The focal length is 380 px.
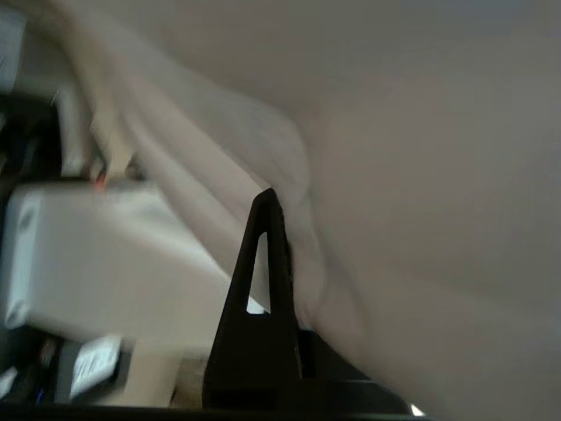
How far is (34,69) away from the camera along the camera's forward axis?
0.555 metres

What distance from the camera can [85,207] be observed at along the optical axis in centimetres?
34.3

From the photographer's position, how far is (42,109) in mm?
589

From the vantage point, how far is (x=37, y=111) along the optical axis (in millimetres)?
582

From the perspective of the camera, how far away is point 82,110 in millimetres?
660

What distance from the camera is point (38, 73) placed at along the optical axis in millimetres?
563

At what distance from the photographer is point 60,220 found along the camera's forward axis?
1.142 ft

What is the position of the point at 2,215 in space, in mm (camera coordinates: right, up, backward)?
(-245, -4, -316)

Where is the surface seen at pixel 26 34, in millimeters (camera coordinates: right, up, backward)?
(-369, 255, -525)

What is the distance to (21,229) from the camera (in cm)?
33.3

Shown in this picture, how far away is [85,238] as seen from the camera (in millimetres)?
344
